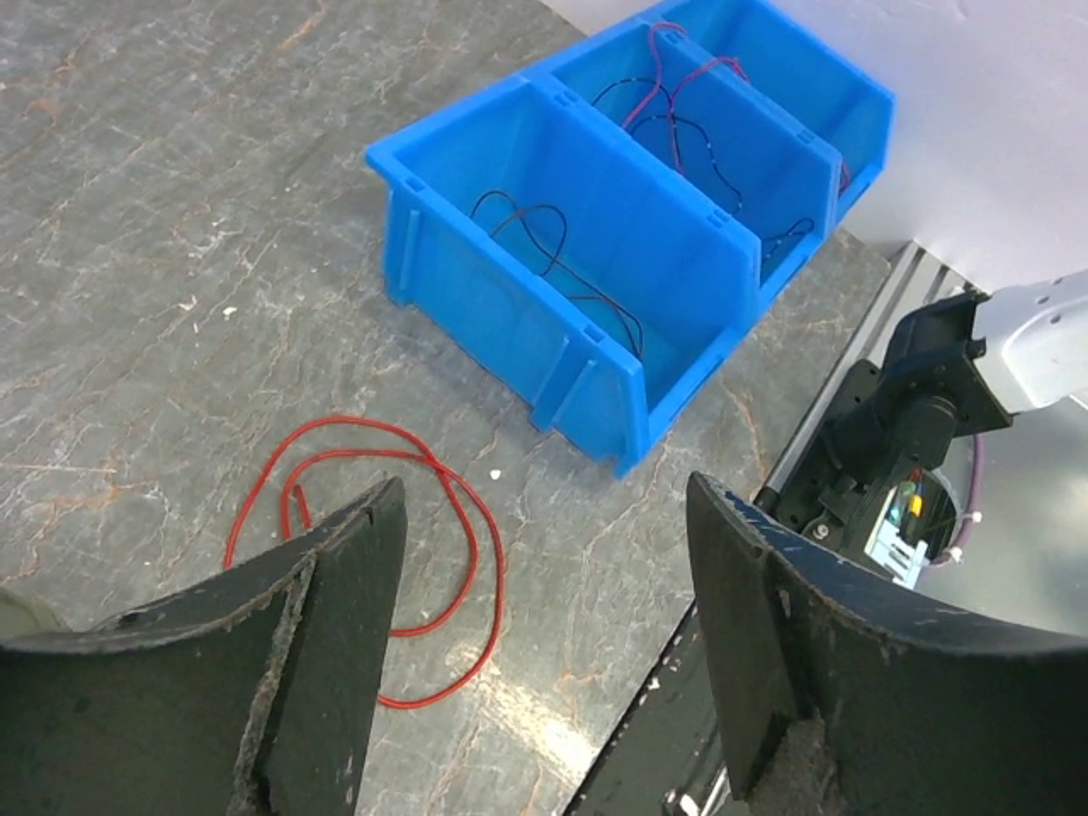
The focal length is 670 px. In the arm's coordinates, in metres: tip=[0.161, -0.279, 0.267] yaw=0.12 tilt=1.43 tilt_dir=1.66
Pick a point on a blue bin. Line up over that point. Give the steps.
Blue bin: pixel (655, 284)
Going straight down, the gripper lands at: (419, 688)
Offset right in the image ≈ 0.139 m
Offset up in the image ≈ 0.279 m
Image right, in the arm's axes = (cos(yaw), sin(yaw)) = (cos(0.12), sin(0.12)) = (0.993, 0.120)
Image up, in the arm's axes = (-sin(yaw), cos(yaw)) = (-0.120, 0.993)
Move = offset right · image right + offset up · image up = 0.139 · (0.993, 0.120) + 0.279 · (-0.120, 0.993) = (0.105, 0.294) m
Goal = tip + move = (0.161, -0.279) + (0.105, 0.294) = (0.266, 0.015) m
Distance to move = √(0.105² + 0.294²) = 0.312 m
Lined up before moving (within 0.02 m)? 0.312 ≥ 0.02, so no
